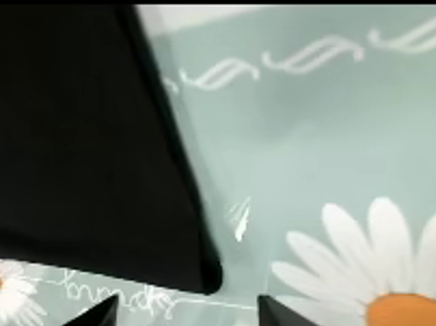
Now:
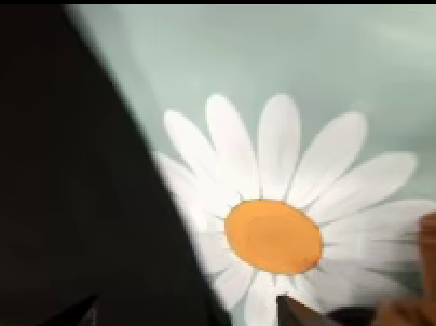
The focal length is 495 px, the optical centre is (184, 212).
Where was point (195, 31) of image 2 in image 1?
[374, 141]
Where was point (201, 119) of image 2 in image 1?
[362, 216]
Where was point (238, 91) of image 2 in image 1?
[408, 198]
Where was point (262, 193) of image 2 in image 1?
[414, 289]
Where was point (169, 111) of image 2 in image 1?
[329, 204]
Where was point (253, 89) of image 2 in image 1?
[426, 199]
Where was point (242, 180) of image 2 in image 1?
[395, 274]
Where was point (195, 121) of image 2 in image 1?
[355, 217]
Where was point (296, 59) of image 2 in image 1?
out of view
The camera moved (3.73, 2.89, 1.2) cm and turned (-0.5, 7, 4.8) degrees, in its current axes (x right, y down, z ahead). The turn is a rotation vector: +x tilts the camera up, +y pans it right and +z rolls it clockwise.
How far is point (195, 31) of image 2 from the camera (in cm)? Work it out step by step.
In image 1: (374, 141)
Lens distortion: small
With the camera's turn undone = (374, 141) rotated by (0.5, -7, -4.8) degrees = (301, 127)
Shift in x = 301 - 195 = 106 px
Pixels from centre = 301 - 184 = 117 px
Depth = (focal length * move right - pixels from centre * move ahead) / shift = (495 * 3.73 - 117 * 1.2) / 106 = (1846.35 - 140.4) / 106 = 1705.95 / 106 = 16.1 cm
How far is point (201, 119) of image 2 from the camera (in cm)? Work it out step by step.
In image 1: (362, 216)
Lens distortion: small
With the camera's turn undone = (362, 216) rotated by (0.5, -7, -4.8) degrees = (296, 200)
Shift in x = 296 - 201 = 95 px
Pixels from centre = 296 - 184 = 112 px
Depth = (focal length * move right - pixels from centre * move ahead) / shift = (495 * 3.73 - 112 * 1.2) / 95 = (1846.35 - 134.4) / 95 = 1711.95 / 95 = 18.0 cm
